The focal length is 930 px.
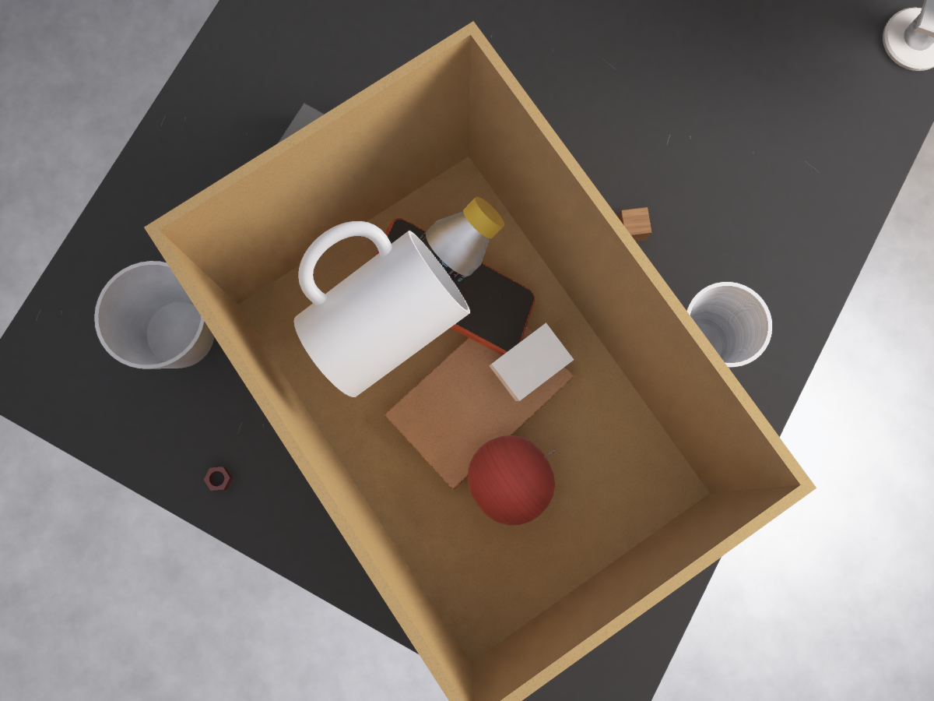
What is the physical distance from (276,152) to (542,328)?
9.86 inches

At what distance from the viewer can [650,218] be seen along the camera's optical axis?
0.840 meters

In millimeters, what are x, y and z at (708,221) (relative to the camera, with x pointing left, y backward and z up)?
(-218, -840, 116)

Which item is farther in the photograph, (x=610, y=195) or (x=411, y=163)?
(x=610, y=195)

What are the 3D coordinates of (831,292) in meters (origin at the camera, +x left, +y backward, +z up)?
(-0.324, -0.829, 0.052)

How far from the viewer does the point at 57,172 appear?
5.274 ft

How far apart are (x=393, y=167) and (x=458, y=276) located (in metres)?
0.125

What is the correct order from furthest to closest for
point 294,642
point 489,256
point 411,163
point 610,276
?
point 294,642, point 489,256, point 411,163, point 610,276

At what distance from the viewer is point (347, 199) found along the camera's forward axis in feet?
2.491

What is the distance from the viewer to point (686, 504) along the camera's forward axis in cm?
79.3

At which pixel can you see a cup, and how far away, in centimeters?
(732, 321), 78.2 centimeters

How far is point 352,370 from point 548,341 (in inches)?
6.99

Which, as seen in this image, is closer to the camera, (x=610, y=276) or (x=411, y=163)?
(x=610, y=276)

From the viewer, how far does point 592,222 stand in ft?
2.096

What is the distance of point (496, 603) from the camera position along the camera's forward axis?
0.778m

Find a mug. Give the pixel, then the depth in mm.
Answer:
(375, 308), 625 mm

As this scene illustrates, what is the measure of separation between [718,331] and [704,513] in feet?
0.584

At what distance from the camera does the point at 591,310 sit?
0.784m

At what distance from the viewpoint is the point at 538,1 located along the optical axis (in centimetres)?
87.6
